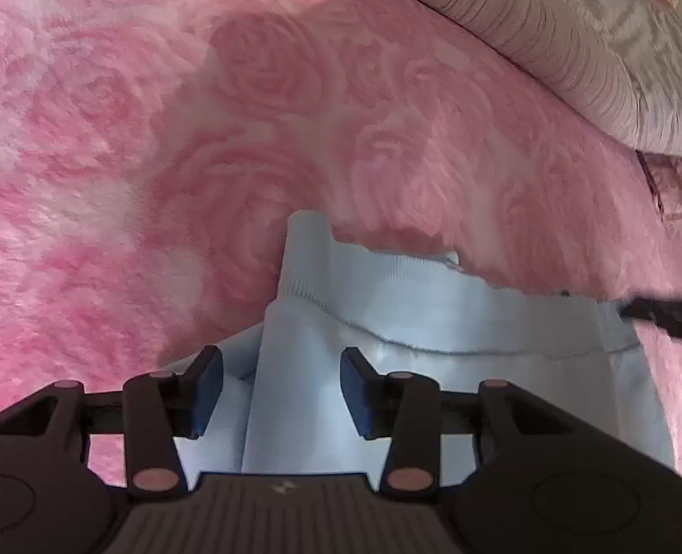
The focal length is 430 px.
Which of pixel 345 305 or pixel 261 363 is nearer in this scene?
pixel 261 363

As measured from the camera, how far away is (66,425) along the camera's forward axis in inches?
2.72

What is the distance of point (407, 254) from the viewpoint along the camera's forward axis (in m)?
0.25

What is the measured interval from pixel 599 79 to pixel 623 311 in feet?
1.40

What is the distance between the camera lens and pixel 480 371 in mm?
259

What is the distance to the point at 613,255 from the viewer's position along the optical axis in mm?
484

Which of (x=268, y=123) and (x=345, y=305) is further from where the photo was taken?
(x=268, y=123)

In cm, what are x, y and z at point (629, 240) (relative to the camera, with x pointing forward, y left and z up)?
(54.0, -43.5, 4.5)

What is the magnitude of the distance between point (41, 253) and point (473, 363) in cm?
24.5

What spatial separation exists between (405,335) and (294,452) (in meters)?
0.10

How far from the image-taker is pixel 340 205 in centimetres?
25.9

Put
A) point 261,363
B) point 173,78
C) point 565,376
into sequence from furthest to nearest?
point 565,376
point 173,78
point 261,363

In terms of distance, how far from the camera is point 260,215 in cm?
22.6

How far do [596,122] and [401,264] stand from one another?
0.58m

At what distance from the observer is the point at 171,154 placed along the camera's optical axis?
0.689 ft

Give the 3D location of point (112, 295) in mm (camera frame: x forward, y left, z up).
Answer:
(170, 99, -9)

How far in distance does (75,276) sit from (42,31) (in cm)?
16.8

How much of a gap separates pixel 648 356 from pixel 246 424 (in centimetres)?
54.0

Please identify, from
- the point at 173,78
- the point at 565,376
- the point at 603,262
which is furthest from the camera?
the point at 603,262

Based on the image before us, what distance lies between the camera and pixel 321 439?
0.561ft

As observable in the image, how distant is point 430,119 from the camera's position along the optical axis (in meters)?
0.35

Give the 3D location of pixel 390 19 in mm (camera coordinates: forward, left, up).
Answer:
(380, -57, 257)
